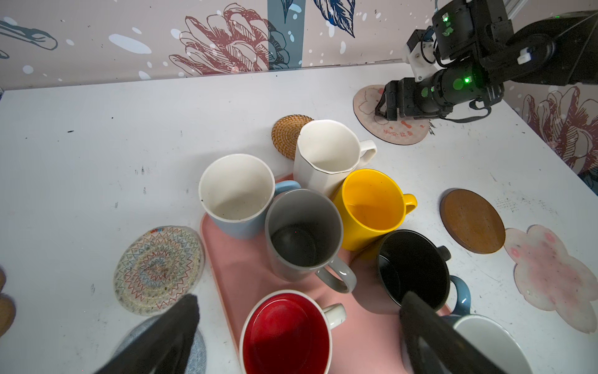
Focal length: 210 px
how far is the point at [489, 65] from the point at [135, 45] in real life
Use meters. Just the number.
0.594
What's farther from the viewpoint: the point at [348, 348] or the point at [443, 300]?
point at [348, 348]
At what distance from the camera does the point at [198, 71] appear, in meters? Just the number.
0.494
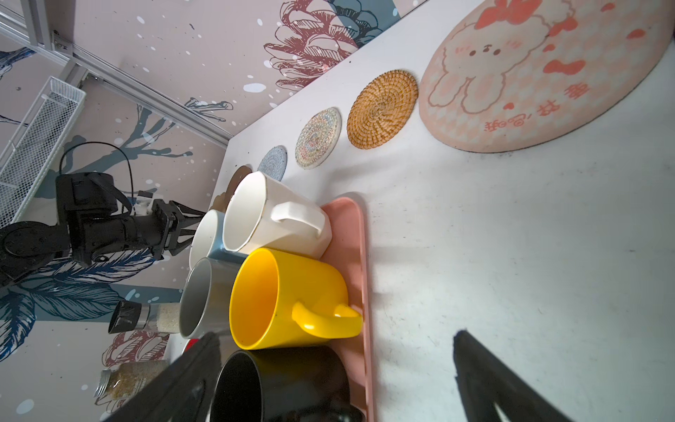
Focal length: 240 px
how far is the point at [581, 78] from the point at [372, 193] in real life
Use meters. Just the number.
0.194
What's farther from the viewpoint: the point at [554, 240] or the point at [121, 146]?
point at [121, 146]
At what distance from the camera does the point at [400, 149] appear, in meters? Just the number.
0.278
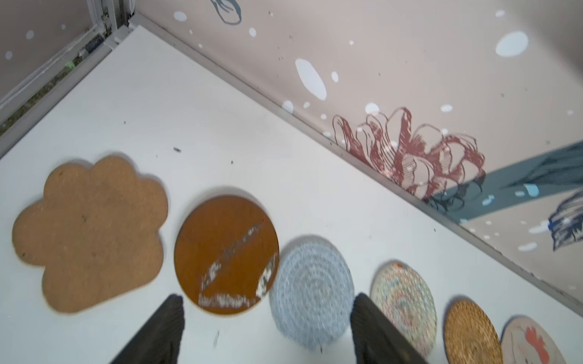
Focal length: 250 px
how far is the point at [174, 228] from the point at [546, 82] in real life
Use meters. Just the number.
0.398
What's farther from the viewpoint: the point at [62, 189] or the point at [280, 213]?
point at [280, 213]
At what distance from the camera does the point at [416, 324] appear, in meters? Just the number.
0.354
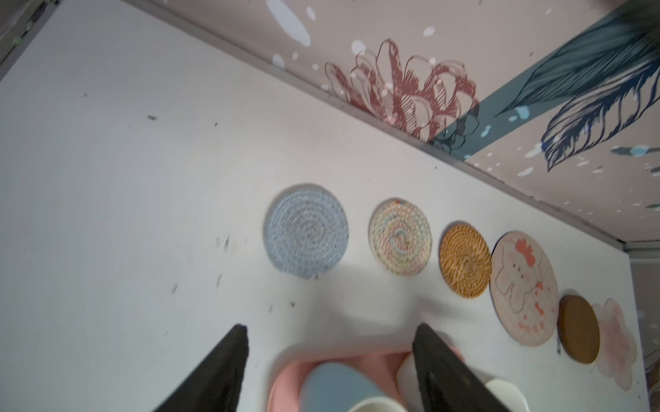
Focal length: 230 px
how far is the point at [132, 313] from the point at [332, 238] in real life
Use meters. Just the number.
0.212
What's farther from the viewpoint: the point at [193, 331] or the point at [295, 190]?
point at [295, 190]
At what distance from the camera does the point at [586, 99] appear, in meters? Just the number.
0.299
